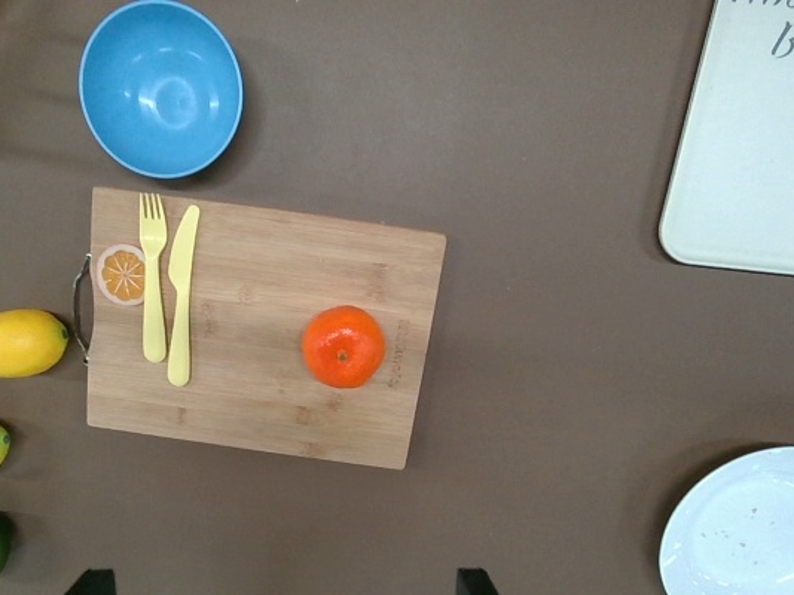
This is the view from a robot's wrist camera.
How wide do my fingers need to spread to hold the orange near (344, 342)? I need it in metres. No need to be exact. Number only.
0.07
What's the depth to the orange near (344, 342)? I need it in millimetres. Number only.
505
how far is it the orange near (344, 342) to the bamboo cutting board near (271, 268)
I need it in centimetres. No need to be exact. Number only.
11
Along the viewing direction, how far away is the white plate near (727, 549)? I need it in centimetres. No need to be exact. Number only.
61
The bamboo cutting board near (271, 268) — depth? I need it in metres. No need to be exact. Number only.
0.55
